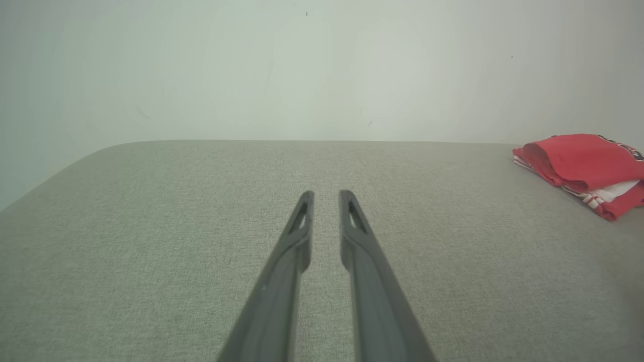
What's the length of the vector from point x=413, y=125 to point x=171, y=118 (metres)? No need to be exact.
My estimate is 0.65 m.

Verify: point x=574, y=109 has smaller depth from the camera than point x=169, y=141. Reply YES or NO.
NO

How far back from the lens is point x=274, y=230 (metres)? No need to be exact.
It's 0.26 m away.

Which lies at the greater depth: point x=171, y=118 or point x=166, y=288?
point x=171, y=118

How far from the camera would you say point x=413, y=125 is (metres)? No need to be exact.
0.70 m from the camera.

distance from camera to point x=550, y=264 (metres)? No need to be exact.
About 0.25 m from the camera.

